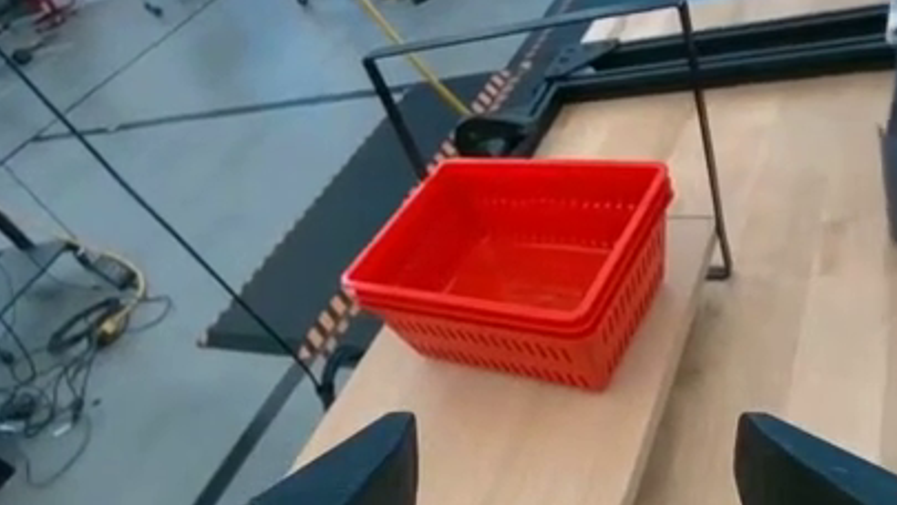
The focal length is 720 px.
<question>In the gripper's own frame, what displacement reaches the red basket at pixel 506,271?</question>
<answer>Left 17 mm, down 66 mm, forward 350 mm.</answer>
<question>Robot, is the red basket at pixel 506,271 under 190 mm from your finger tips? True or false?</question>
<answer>False.</answer>
